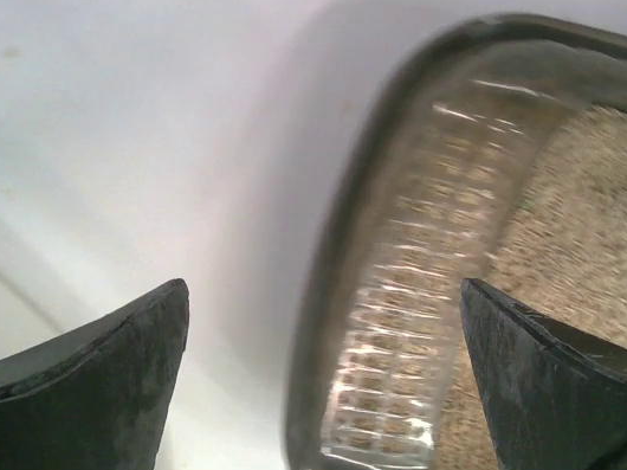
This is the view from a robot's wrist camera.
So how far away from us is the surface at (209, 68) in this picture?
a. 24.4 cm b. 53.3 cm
a
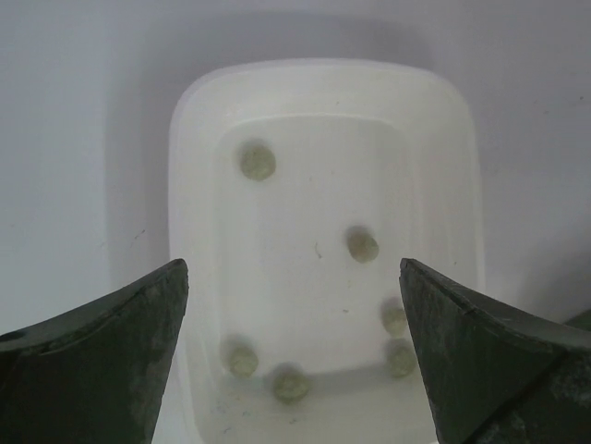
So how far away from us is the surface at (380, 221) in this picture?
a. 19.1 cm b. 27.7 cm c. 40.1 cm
c
